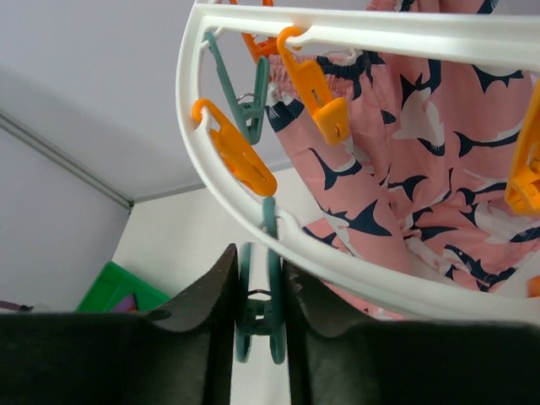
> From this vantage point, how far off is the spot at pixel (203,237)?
0.802 m
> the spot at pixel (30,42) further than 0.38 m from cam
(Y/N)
Y
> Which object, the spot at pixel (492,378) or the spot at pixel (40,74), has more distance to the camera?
the spot at pixel (40,74)
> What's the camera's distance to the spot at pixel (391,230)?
0.338 m
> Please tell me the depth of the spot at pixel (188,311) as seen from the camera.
0.077 m
